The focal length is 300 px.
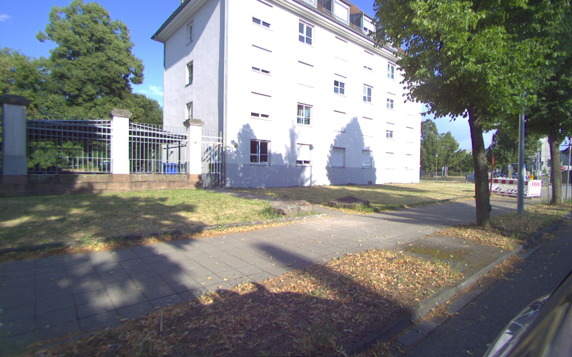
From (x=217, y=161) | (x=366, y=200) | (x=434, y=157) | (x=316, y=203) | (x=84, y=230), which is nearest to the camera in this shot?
(x=84, y=230)

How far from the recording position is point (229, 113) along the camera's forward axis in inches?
652

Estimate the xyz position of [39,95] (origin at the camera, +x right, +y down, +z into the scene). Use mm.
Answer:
(-20748, -6596, 25325)

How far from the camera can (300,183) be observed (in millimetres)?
20202

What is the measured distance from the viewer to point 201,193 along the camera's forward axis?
12.4m

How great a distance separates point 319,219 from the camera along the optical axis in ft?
26.0

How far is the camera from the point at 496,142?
54872mm

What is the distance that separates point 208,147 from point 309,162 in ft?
23.3

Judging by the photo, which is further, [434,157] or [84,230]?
[434,157]

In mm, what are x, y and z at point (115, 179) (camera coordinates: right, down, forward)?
(-7285, 169, 12939)

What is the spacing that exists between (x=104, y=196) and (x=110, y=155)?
8.23 feet

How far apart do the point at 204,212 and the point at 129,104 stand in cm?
2523

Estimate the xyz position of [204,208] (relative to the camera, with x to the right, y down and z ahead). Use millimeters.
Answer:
(-2378, 975, 9106)

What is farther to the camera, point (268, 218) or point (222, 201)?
point (222, 201)

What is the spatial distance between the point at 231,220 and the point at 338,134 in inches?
660

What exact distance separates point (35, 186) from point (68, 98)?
1922 centimetres

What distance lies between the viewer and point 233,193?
518 inches

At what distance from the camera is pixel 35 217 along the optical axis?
706cm

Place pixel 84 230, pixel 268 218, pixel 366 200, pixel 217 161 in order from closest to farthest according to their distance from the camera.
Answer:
pixel 84 230
pixel 268 218
pixel 366 200
pixel 217 161

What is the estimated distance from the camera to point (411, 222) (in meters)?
7.82

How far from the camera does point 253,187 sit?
17554mm

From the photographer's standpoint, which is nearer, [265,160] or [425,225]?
[425,225]

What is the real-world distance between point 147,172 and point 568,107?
1900cm
